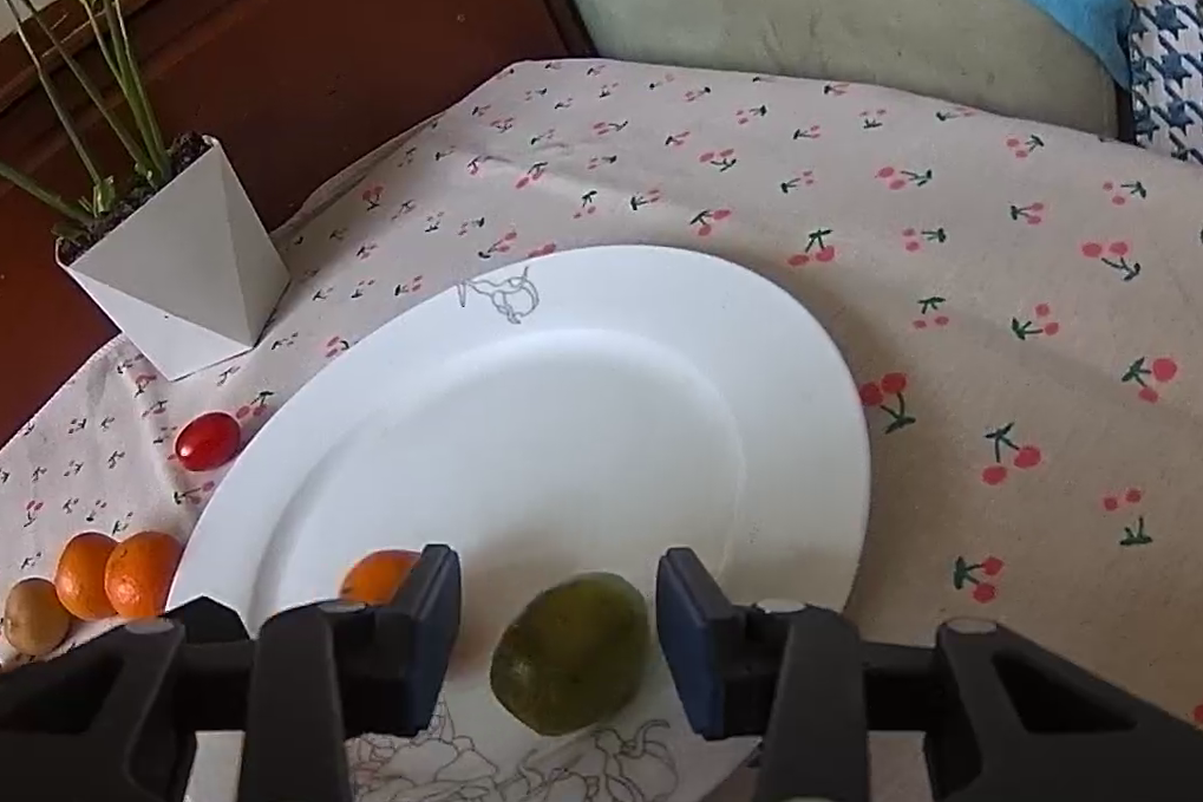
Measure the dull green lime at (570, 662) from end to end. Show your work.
Actual span ≈ 3.6 cm
Edges: (514, 719), (640, 593)
Span in pixels = √((640 − 514)² + (719 − 593)²) = 178 px
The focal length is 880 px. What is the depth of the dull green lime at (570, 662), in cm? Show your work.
Distance from the camera = focal length × actual span / span in pixels = 880 × 3.6 / 178 = 17.8 cm
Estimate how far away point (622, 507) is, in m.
0.22
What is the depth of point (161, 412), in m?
0.38
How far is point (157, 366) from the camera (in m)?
0.39
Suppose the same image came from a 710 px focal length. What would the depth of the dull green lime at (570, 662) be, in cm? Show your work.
Distance from the camera = focal length × actual span / span in pixels = 710 × 3.6 / 178 = 14.4 cm
